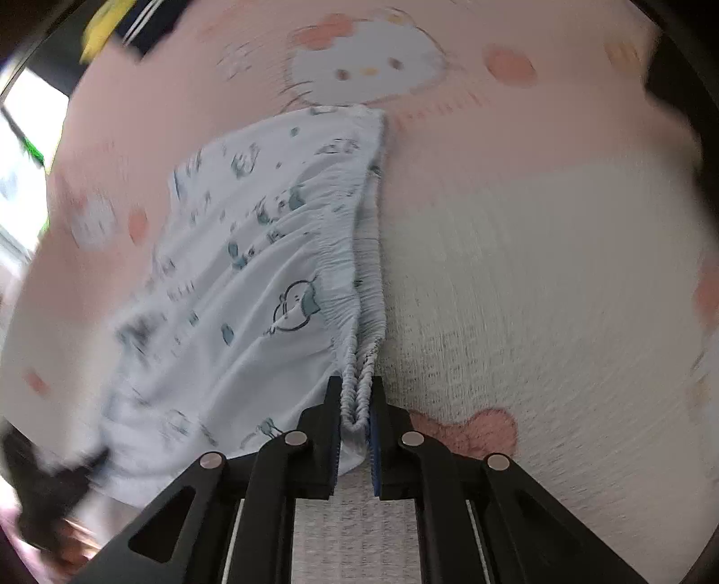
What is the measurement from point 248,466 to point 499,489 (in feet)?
0.225

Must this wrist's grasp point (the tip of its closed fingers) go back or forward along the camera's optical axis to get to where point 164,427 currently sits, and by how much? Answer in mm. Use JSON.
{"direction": "forward", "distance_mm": 31}

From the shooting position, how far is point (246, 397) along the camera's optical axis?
13.8 centimetres

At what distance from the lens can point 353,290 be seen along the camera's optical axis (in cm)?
14.1

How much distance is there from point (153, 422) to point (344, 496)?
0.170 meters

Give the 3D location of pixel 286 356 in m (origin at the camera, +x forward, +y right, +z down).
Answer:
(0.137, -0.036, 0.026)

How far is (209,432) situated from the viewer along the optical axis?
0.137m

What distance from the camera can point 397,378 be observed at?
0.129 metres

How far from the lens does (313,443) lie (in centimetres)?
7.5

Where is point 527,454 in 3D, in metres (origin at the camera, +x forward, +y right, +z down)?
(0.092, 0.075, 0.065)

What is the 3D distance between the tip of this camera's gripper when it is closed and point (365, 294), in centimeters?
4.5

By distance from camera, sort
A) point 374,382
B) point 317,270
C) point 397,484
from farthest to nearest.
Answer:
point 317,270
point 374,382
point 397,484

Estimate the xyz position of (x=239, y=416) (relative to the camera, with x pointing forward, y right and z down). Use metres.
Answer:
(0.138, -0.067, 0.062)

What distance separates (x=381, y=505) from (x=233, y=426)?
0.092 meters

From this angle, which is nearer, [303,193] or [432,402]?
[432,402]

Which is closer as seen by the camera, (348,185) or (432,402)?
(432,402)

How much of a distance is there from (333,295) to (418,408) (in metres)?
0.070

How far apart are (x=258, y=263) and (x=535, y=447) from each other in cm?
17.9

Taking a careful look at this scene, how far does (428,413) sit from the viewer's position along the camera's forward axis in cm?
11.7

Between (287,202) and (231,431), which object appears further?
(287,202)

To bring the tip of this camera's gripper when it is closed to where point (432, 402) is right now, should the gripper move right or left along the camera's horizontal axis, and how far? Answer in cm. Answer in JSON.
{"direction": "right", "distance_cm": 3.4}

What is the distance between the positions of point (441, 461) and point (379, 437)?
21 mm

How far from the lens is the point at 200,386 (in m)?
0.157

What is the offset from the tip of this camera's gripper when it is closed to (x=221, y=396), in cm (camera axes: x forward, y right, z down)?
(1.0, -7.8, 1.5)

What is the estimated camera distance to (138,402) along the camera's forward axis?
0.601 ft

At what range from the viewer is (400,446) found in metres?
0.072

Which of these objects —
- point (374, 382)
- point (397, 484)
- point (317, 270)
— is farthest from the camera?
point (317, 270)
